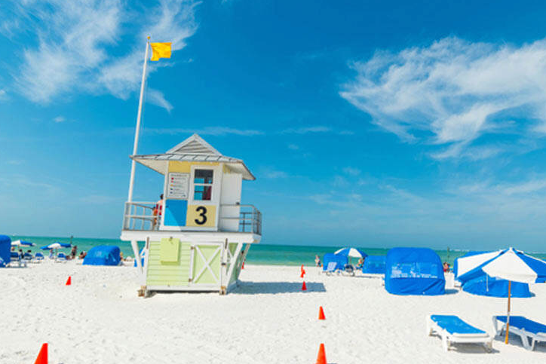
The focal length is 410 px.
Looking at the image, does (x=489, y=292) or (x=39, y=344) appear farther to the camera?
(x=489, y=292)

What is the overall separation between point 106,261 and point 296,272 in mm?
14947

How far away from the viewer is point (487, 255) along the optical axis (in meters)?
9.97

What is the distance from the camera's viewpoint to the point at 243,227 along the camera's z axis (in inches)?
694

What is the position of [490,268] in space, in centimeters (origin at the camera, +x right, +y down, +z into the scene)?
(524, 211, 908)

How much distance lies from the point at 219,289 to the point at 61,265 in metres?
20.8

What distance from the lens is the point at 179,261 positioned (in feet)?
57.7

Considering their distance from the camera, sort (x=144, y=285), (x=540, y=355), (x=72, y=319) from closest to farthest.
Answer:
(x=540, y=355), (x=72, y=319), (x=144, y=285)

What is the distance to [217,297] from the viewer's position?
55.4 ft

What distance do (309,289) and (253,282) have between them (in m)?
3.73

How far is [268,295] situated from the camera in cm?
1781

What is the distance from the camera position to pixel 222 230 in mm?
17654

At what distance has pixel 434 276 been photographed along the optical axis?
19562 millimetres

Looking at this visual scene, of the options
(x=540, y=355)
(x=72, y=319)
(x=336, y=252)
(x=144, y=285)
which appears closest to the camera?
(x=540, y=355)

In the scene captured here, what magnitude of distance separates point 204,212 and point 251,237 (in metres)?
2.18

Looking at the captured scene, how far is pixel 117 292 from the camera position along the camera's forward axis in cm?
1834

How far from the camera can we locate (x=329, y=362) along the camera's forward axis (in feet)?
27.0

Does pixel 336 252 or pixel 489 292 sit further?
pixel 336 252

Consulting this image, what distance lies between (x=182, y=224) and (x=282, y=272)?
16.0m

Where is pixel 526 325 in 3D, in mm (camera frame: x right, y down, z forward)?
(6419, 3679, 9461)

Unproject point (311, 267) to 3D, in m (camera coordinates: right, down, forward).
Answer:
(4.20, 8.78, 41.51)

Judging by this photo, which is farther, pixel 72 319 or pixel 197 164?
pixel 197 164

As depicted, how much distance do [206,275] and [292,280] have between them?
852 centimetres
